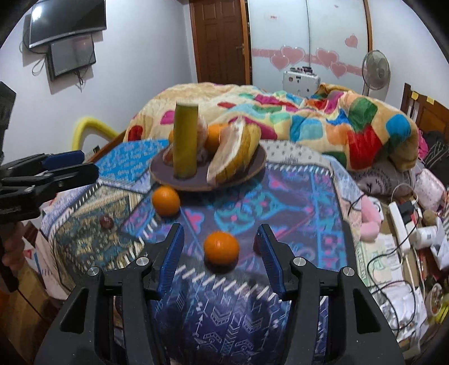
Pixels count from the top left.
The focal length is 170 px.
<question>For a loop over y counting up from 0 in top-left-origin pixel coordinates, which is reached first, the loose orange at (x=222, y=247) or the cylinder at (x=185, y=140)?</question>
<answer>the cylinder</answer>
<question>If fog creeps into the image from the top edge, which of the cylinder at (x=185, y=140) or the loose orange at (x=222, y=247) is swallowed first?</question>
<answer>the cylinder</answer>
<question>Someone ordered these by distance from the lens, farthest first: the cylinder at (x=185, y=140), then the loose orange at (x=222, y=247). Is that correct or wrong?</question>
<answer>correct</answer>
